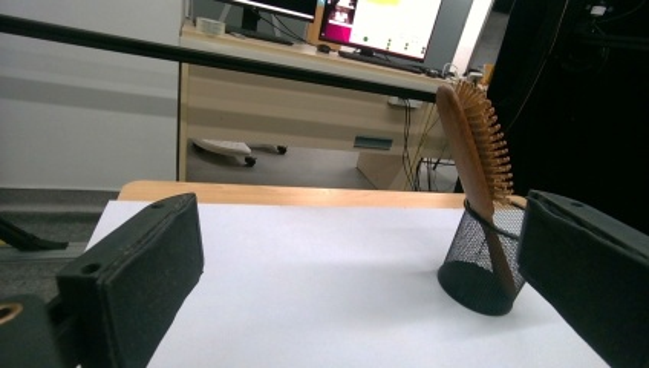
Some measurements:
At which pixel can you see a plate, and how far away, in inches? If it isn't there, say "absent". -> absent
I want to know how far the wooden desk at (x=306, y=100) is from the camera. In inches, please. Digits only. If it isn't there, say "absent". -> 58.2
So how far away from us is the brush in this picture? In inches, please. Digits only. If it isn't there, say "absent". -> 11.2
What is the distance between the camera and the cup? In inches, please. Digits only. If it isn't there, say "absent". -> 12.9
